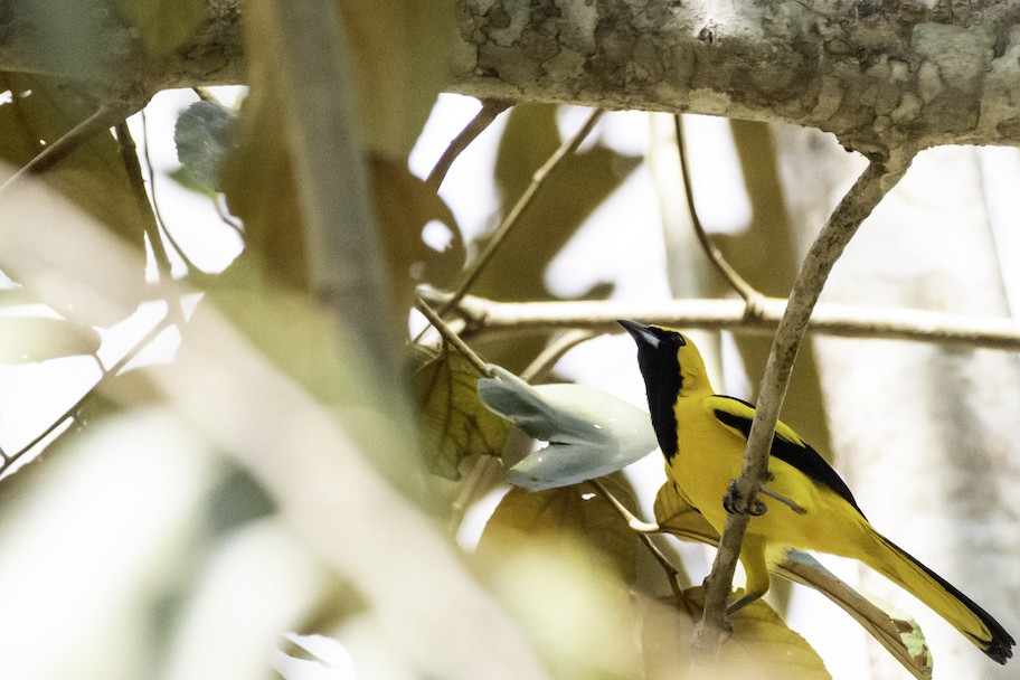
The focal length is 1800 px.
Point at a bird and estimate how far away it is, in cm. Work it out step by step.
Pixel: (790, 489)
Opposite edges: (620, 326), (1004, 661)
Apparent span = √((1004 − 620)² + (661 − 326)²) = 510 px
Physical span ≈ 20.6 cm
Distance = focal length × physical span ÷ apparent span = 1800 × 20.6 ÷ 510 = 72.7 cm
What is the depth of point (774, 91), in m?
0.575
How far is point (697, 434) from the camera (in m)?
0.737
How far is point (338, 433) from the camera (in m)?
0.364
